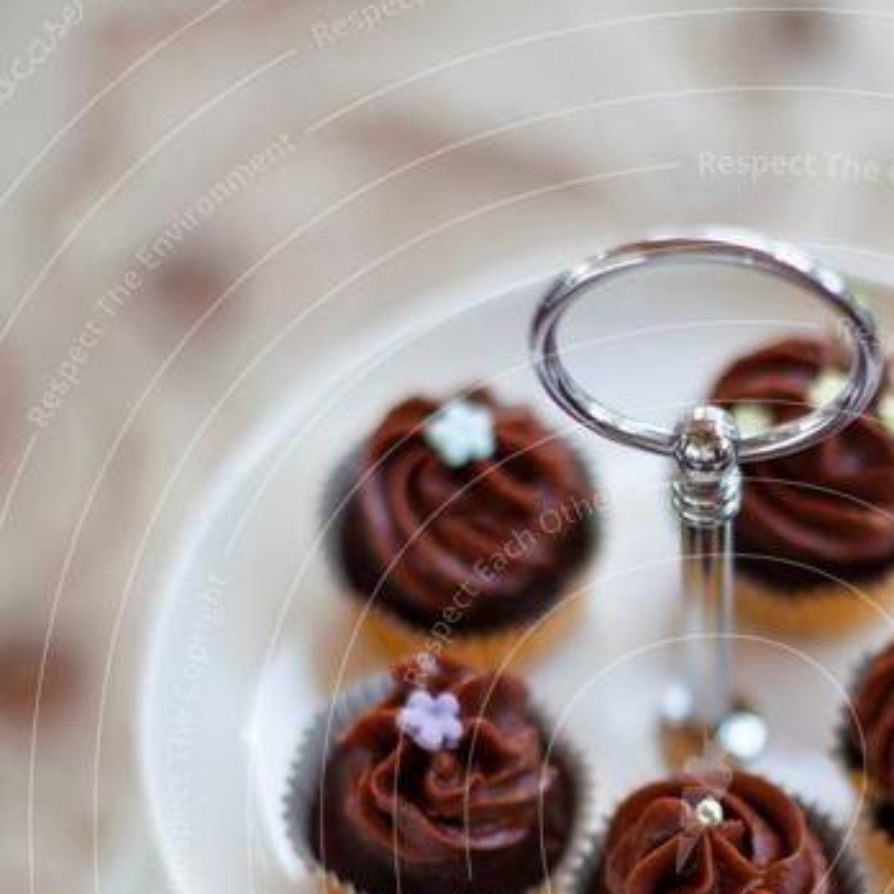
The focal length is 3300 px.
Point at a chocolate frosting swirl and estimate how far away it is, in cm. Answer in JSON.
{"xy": [444, 797], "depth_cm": 56.9}
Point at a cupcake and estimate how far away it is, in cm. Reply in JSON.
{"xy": [831, 493], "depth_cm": 60.1}
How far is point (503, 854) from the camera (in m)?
0.572
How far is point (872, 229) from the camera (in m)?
0.670
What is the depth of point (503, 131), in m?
0.687
